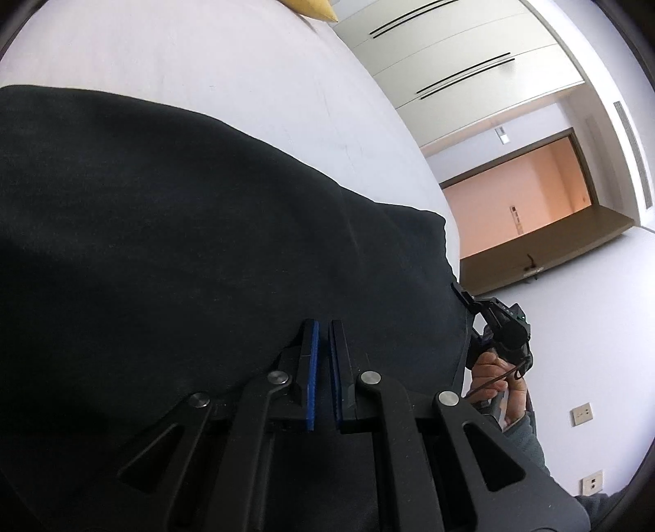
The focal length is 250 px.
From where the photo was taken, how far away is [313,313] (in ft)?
0.434

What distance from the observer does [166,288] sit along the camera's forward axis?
8.5 cm

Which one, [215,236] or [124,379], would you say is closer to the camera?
[124,379]

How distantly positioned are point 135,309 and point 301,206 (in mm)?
102

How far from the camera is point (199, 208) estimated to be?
0.103 m

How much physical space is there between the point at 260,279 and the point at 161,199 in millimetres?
59

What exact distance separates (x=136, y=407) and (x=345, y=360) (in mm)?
84

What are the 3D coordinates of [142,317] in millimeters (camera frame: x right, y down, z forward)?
(-65, 17, 76)

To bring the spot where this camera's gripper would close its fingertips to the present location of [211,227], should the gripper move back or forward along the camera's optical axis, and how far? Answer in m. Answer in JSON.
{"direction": "back", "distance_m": 0.025}

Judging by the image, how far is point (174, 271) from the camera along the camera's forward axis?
0.089 m

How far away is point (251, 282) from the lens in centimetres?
11.2

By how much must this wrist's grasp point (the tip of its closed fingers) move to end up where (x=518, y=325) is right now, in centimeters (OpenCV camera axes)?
(32.3, 5.6, 18.2)

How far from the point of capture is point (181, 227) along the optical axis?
9.5 cm

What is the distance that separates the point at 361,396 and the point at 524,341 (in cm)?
39.6

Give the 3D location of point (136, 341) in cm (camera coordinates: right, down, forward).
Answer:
(-6.8, 2.6, 7.3)

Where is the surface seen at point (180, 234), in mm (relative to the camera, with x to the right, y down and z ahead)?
(-59, -15, 95)

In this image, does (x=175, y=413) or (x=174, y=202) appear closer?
(x=175, y=413)

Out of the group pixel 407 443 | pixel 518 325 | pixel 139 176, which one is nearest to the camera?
pixel 407 443

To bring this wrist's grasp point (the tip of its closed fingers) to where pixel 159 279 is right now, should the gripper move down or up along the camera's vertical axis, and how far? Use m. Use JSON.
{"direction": "up", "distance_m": 0.031}

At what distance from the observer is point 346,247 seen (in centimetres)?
15.9

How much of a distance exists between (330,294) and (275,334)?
43 millimetres

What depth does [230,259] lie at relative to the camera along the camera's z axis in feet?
0.356

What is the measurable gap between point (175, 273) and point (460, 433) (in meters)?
0.113

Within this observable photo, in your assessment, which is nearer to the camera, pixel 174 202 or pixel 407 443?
pixel 407 443

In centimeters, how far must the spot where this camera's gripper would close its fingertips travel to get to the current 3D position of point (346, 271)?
4.6

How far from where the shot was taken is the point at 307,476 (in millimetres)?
89

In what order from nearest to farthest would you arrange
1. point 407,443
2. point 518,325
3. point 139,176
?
point 407,443
point 139,176
point 518,325
